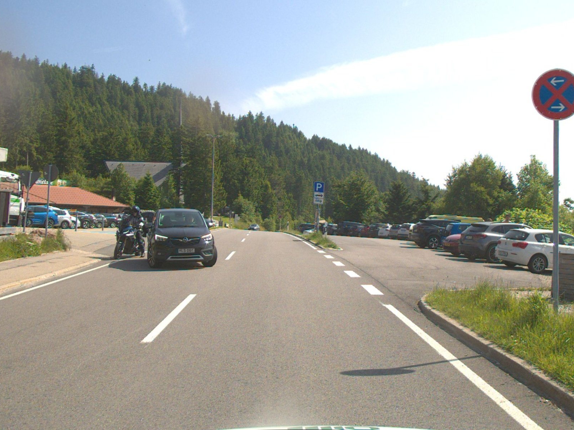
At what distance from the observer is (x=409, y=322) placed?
812 cm

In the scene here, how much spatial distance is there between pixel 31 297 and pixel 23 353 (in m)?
4.69

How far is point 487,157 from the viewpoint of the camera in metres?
59.3

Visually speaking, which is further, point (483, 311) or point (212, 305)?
point (212, 305)

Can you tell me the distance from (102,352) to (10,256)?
1206cm

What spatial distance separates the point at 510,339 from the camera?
6252 mm

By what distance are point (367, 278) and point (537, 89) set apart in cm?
745

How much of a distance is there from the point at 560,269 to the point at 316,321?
6.18 m

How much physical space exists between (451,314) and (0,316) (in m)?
6.58

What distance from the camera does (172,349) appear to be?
6.58 metres

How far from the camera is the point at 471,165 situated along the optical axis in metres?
58.9

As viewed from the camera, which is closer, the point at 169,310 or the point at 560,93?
the point at 560,93

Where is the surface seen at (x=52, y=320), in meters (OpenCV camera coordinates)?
(-3.34, 1.44, 8.36)

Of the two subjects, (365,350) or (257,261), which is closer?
(365,350)

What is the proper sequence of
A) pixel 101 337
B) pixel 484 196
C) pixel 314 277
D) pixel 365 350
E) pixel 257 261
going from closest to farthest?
pixel 365 350 → pixel 101 337 → pixel 314 277 → pixel 257 261 → pixel 484 196

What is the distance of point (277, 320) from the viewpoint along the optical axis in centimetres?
832

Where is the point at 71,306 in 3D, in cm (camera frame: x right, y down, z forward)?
(-354, 143, 964)

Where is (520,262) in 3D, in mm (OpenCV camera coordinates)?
(8089, 1576, 19857)

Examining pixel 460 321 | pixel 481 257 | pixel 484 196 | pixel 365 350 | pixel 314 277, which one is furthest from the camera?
pixel 484 196

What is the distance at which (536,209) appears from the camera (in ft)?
111

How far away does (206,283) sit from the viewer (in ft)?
41.3

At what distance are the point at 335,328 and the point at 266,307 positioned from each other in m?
1.88

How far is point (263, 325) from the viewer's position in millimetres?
8013
